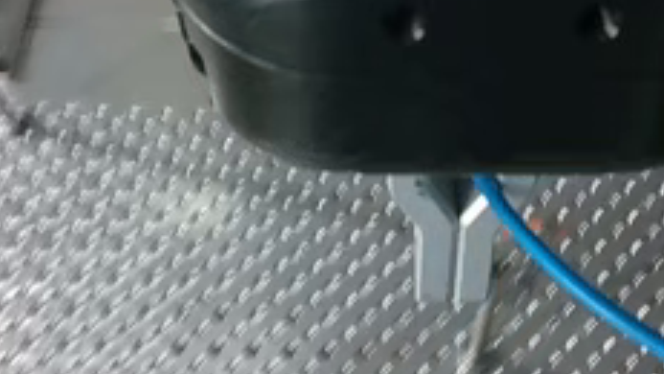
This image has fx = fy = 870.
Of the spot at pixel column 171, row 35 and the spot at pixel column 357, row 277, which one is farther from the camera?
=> The spot at pixel column 171, row 35
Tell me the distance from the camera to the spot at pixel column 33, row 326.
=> Around 19.2 inches
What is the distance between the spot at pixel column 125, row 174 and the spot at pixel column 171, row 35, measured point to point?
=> Around 4.1 inches
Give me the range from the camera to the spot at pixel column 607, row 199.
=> Around 19.8 inches
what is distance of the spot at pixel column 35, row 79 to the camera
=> Around 22.4 inches
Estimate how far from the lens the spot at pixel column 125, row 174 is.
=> Around 20.9 inches
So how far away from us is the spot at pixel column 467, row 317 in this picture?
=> Around 18.6 inches
